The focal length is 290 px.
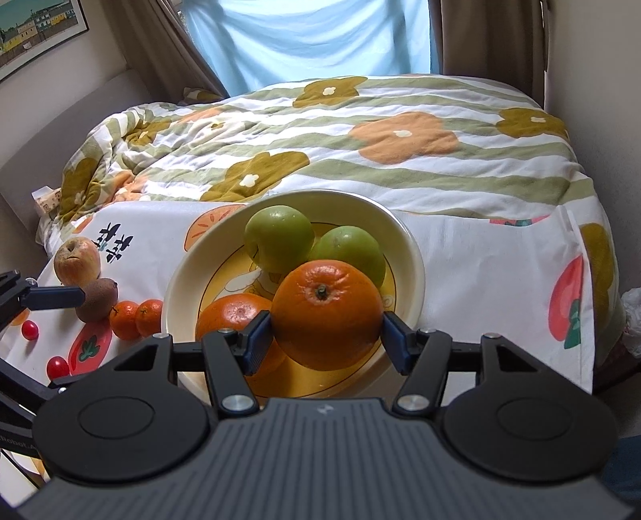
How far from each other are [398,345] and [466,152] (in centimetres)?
67.3

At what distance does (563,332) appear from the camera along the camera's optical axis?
0.14 m

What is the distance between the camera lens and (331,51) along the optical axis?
50.93 inches

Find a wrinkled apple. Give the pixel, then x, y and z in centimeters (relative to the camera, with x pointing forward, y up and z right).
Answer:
[76,259], at (27.9, -1.8, -31.0)

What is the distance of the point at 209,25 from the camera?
126.8 centimetres

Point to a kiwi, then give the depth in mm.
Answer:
(96, 300), 252 mm

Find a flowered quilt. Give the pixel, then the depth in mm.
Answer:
(361, 140), 749 mm

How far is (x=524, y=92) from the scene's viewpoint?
37.99 inches

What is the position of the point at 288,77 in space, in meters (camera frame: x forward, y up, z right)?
(1.445, 0.922, -0.191)

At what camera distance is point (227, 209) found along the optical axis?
13.85 inches

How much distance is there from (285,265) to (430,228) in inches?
5.28

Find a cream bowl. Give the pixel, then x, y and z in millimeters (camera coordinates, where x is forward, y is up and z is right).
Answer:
(412, 256), at (200, -7, 61)

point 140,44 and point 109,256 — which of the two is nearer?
point 109,256

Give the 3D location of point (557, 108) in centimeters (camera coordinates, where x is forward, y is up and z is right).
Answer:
(81.8, 54.6, 92.8)

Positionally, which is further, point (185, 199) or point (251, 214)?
point (185, 199)

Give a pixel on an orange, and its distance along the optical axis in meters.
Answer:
(230, 313), 0.178 meters

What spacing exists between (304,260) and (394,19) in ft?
4.71

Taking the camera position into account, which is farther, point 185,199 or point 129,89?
point 129,89

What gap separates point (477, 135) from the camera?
2.217ft

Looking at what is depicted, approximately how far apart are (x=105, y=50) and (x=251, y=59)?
3.163 feet

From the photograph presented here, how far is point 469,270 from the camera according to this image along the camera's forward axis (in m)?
0.22

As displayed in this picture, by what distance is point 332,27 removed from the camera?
3.908 feet
